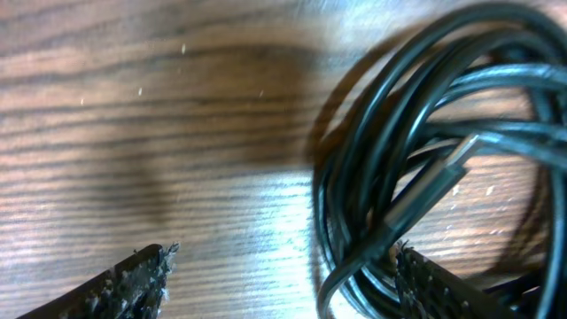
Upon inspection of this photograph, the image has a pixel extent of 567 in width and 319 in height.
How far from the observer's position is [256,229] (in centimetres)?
11.0

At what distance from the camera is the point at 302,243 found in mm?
113

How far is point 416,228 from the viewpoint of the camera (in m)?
0.111

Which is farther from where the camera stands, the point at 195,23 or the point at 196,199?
the point at 196,199

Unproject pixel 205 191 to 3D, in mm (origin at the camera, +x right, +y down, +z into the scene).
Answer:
(-28, 11, 104)

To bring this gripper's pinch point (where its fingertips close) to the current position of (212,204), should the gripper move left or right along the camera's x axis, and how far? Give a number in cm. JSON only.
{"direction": "left", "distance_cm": 2.6}

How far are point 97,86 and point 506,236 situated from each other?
0.519 ft

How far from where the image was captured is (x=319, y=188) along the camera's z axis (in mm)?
102

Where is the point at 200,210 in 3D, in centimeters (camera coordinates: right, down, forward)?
(-3.1, 1.9, 10.7)

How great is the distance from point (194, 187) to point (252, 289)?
0.171ft

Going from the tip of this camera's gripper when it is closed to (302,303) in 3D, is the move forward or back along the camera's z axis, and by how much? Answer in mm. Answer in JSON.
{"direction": "forward", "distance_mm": 30}

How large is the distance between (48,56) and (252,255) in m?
0.095

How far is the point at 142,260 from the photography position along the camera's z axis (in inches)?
3.15

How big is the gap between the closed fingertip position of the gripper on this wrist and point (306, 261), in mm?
25

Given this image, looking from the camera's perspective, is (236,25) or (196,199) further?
(196,199)

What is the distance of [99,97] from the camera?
91 millimetres

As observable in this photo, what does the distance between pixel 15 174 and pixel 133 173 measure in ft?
0.136

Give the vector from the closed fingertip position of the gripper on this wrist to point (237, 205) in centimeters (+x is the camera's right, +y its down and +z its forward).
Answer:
(-1.6, -1.7, 1.1)

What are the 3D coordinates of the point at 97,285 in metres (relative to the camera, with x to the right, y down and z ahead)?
(-0.042, 0.028, 0.064)

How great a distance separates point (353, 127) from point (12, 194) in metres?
0.123

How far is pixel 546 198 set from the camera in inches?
4.23

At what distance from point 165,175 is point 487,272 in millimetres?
136

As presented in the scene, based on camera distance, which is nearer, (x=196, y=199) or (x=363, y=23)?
(x=363, y=23)

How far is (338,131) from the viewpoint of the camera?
9.6cm

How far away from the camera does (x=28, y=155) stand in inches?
3.85
